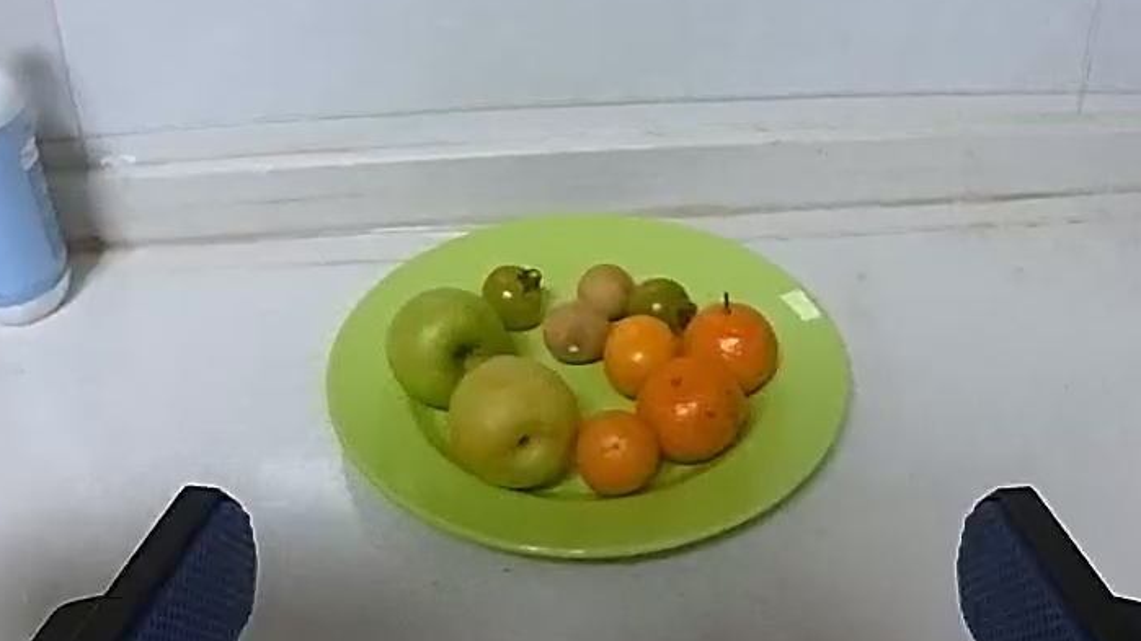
[request] How wide is the yellow-green pear where the fingers would close on it?
A. 5.0 centimeters B. 7.4 centimeters
[reply] A. 5.0 centimeters
[request] I need the actual distance from the green apple near (443, 343) to the lime green plate near (790, 380), not the on-screen one.
A. 14.8 centimeters B. 7.5 centimeters
[reply] A. 14.8 centimeters
